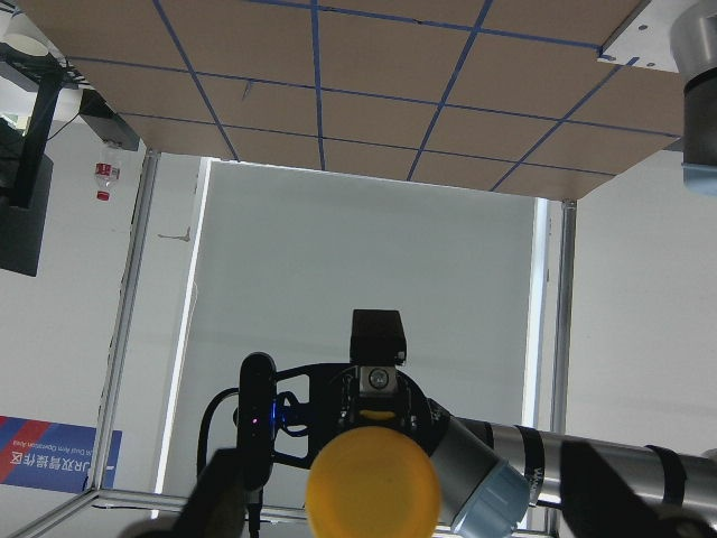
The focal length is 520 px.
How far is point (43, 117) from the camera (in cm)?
115.9
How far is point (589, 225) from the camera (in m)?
2.55
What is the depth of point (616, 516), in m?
0.11
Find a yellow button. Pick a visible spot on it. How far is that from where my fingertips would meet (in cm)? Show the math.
Where the fingertips would meet: at (399, 456), depth ≈ 16.0 cm
Yellow button: at (372, 488), depth ≈ 25.5 cm
Ahead = object depth - fingertip depth = 25.5 - 16.0 = 9.5 cm
Right of the fingertips ≈ -0.6 cm
Down from the fingertips ≈ 4.9 cm
Straight-line distance = sqrt(ahead^2 + right^2 + down^2) = sqrt(9.5^2 + (-0.6)^2 + 4.9^2) = 10.7 cm
